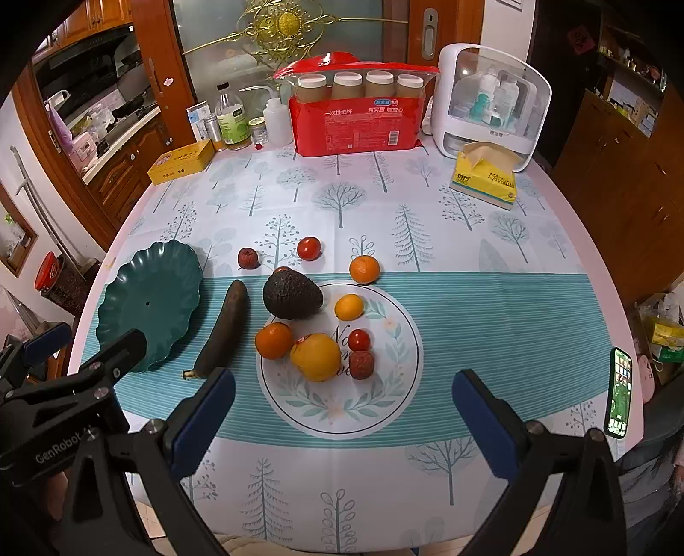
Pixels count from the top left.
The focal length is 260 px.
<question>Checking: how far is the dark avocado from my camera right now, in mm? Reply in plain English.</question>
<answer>In this image, the depth of the dark avocado is roughly 290 millimeters.</answer>
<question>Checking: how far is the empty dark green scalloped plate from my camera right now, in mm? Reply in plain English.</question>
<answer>In this image, the depth of the empty dark green scalloped plate is roughly 336 millimeters.</answer>
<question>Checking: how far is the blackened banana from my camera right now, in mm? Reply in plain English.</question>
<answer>In this image, the depth of the blackened banana is roughly 291 millimeters.</answer>
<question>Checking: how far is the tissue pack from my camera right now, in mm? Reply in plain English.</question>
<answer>In this image, the depth of the tissue pack is roughly 400 millimeters.</answer>
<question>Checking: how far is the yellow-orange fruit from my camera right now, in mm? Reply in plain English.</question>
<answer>In this image, the depth of the yellow-orange fruit is roughly 257 millimeters.</answer>
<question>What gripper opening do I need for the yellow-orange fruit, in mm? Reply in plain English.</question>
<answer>Measured across, the yellow-orange fruit comes to 48 millimeters.</answer>
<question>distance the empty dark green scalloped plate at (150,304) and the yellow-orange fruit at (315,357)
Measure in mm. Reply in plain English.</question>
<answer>The actual distance between the empty dark green scalloped plate and the yellow-orange fruit is close to 296 millimeters.</answer>
